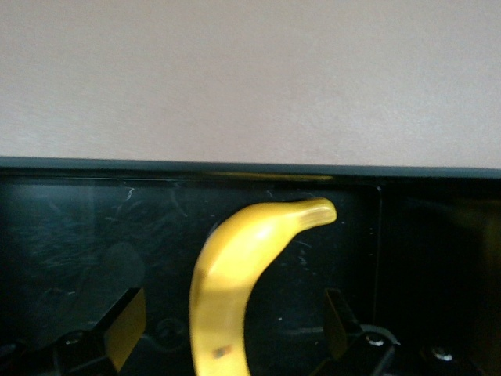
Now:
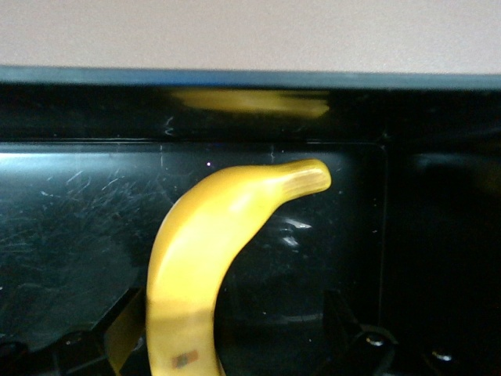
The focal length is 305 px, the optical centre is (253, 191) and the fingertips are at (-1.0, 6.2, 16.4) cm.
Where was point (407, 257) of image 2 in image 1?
[396, 276]
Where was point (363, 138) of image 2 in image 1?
[362, 181]
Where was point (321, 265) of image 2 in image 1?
[326, 280]
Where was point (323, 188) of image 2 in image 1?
[330, 221]
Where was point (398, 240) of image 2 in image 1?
[389, 263]
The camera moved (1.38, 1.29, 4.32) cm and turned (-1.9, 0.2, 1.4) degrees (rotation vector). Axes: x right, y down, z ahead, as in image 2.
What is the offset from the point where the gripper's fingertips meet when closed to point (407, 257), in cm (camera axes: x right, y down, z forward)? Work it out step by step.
Same point in image 1: (396, 276)
Lens distortion: small
With the camera's turn undone = (396, 276) rotated by (1.9, -0.2, -1.4) degrees = (395, 262)
Shift in x = 395 - 407 = -12 px
Pixels from centre = 395 - 253 = 142 px
Depth = (focal length * move right - pixels from centre * move ahead) / shift = (305 * 1.38 - 142 * 4.32) / (-12) = (420.9 - 613.44) / (-12) = -192.54 / (-12) = 16.0 cm
Right of the camera = (x - centre x) * depth / focal length = (407 - 253) * 16.0 / 305 = 8.1 cm
Down from the camera = (y - centre y) * depth / focal length = (257 - 191) * 16.0 / 305 = 3.5 cm
Offset = (right, down, depth) - fingertips = (8.1, 3.5, 16.0) - (-1.0, 6.2, 16.4) = (9.1, -2.7, -0.4) cm
If I closed now, would that point be between the fingertips? no
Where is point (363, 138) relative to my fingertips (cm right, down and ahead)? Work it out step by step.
Same point in image 1: (362, 181)
Lens distortion: small
With the camera's turn undone = (362, 181) rotated by (1.9, -0.2, -1.4) degrees = (361, 168)
Shift in y = 168 - 138 = 30 px
Pixels from centre = 168 - 191 = -23 px
Depth = (focal length * move down - pixels from centre * move ahead) / shift = (305 * 1.29 - (-23) * 4.32) / 30 = (393.45 - (-99.36)) / 30 = 492.81 / 30 = 16.4 cm
Right of the camera = (x - centre x) * depth / focal length = (363 - 253) * 16.4 / 305 = 5.9 cm
Down from the camera = (y - centre y) * depth / focal length = (138 - 191) * 16.4 / 305 = -2.8 cm
Offset = (right, down, depth) - fingertips = (5.9, -2.8, 16.4) - (-1.0, 6.2, 16.4) = (6.9, -9.0, 0.0) cm
If I closed now, would that point be between the fingertips? no
